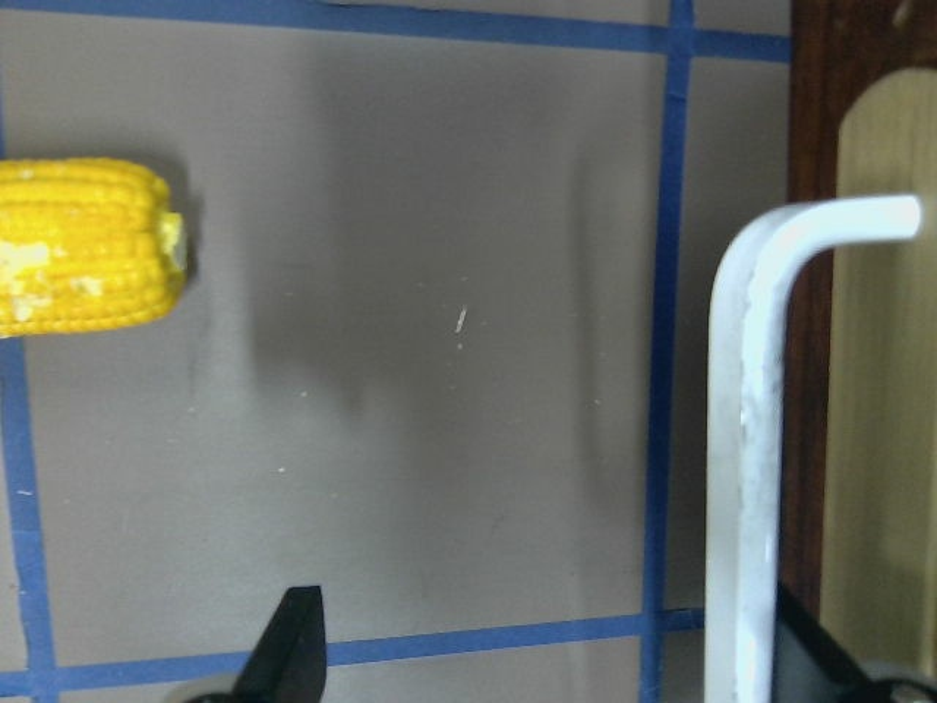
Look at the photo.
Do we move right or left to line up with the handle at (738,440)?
Right

